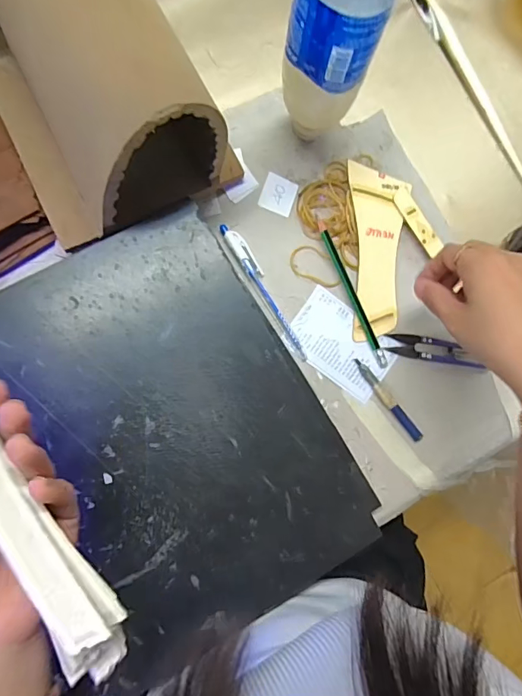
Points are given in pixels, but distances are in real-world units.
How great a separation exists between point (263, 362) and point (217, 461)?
3.26 inches

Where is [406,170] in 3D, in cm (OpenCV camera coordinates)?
(13.9, -16.9, 43.8)

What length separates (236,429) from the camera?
1.146 feet

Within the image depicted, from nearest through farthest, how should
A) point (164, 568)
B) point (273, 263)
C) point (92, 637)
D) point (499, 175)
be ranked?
point (92, 637) → point (164, 568) → point (273, 263) → point (499, 175)

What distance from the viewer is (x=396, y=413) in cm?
40.6

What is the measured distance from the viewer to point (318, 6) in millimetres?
279

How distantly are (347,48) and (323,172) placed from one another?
5.31 inches

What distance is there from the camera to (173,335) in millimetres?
350

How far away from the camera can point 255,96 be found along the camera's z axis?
429 millimetres

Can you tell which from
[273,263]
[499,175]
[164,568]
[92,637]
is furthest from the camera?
[499,175]

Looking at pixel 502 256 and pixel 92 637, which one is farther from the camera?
pixel 502 256

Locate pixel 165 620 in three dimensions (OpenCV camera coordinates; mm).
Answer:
(-68, 194, 328)

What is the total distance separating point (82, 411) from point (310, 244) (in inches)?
9.43

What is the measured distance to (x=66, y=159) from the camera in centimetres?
37.3

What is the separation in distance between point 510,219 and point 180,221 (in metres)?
0.31

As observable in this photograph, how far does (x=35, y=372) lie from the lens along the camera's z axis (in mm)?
339

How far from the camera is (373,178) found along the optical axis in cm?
42.4

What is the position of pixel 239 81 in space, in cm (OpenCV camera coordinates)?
(-2.0, -24.9, 43.1)

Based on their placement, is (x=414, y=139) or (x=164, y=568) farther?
(x=414, y=139)

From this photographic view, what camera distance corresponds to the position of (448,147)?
0.46 meters

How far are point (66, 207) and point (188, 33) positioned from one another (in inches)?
8.24

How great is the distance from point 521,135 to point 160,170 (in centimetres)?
36.9

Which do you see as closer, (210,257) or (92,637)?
(92,637)
